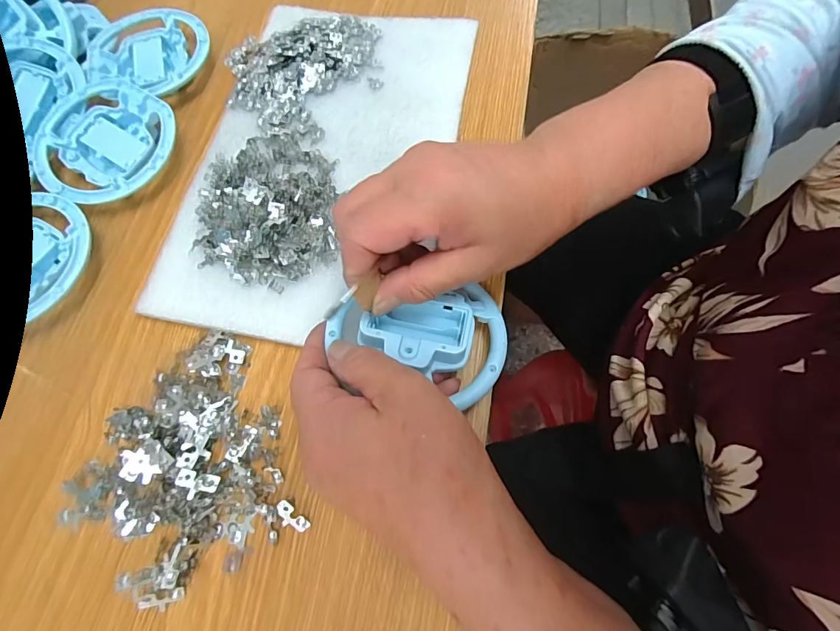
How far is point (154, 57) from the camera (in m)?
0.35
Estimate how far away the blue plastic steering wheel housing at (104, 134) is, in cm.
32.2
